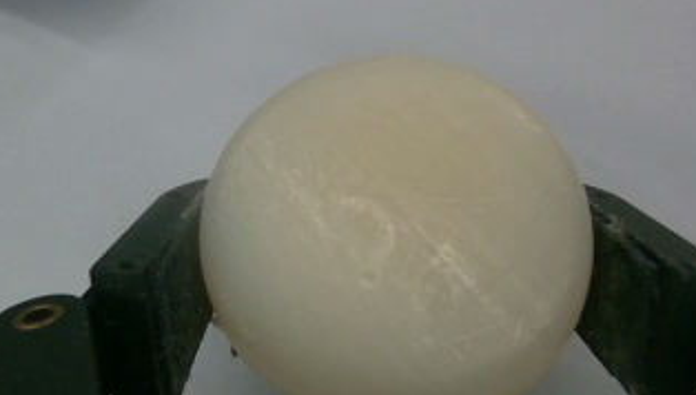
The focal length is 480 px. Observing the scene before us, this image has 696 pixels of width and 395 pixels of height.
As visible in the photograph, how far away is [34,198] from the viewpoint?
14.9 cm

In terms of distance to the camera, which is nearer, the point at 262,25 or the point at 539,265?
the point at 539,265

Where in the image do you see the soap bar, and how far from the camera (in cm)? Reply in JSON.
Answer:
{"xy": [395, 242], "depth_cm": 7.0}

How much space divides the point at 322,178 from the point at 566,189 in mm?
39

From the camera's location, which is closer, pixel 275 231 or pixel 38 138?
pixel 275 231

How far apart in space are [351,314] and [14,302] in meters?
0.115

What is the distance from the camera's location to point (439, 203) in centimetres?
7.2

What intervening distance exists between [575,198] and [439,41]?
0.342 ft

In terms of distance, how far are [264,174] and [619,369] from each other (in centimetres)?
6.4

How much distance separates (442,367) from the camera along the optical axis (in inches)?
2.58

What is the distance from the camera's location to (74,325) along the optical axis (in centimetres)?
6.1

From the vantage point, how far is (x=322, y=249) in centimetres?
7.0

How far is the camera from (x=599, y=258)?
8.1cm

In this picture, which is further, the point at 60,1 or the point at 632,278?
the point at 60,1

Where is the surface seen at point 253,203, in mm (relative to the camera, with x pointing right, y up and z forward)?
(-15, -1, 75)

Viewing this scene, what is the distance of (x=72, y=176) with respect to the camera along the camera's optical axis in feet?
0.496

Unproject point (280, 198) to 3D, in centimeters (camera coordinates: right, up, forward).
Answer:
(-1.0, 0.0, 7.4)

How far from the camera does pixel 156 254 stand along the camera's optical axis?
0.227 ft
